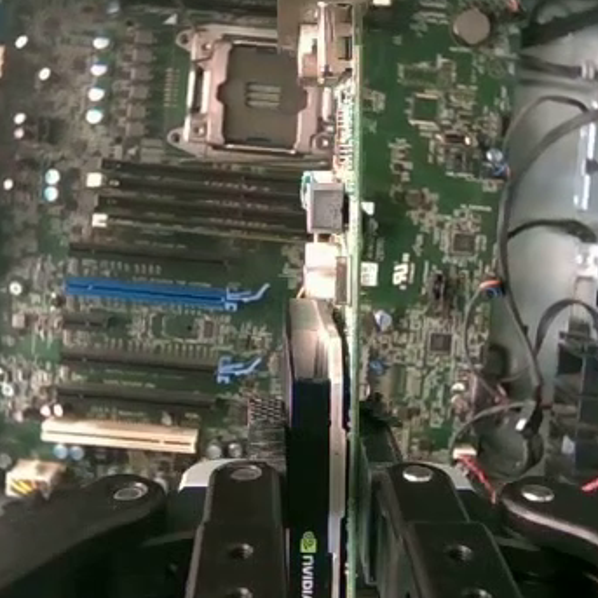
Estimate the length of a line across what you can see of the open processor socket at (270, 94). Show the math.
Real size ≈ 7.4 cm
Edge pixels: (189, 90), (322, 97)
Apparent size = sqrt((322 - 189)^2 + (97 - 90)^2) = 133 px
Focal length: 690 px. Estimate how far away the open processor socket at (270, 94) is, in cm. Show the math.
Depth = focal length * real size / apparent size = 690 * 7.4 / 133 = 38.4 cm
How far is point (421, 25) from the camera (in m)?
0.39
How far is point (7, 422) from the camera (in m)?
0.39
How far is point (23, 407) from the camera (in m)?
0.39
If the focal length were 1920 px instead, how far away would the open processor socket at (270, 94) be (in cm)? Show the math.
Depth = focal length * real size / apparent size = 1920 * 7.4 / 133 = 106.8 cm
